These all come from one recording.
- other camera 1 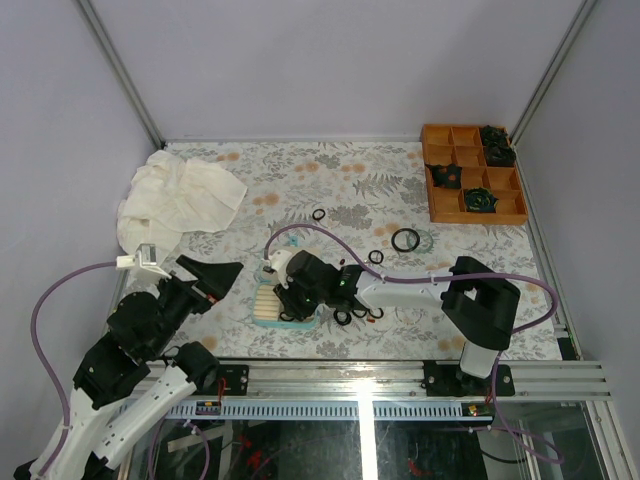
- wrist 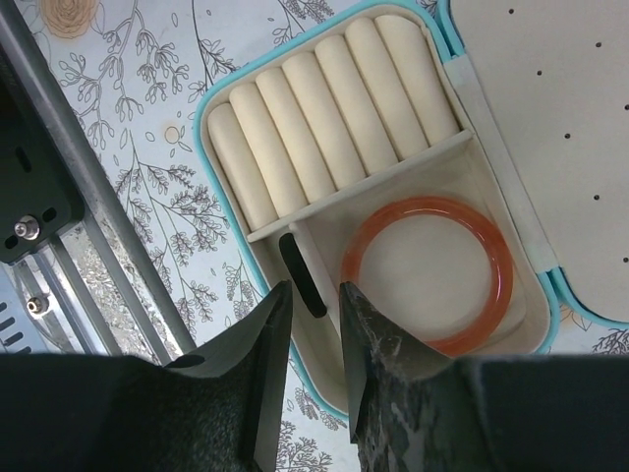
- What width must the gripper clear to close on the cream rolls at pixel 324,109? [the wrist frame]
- around 1.3 cm
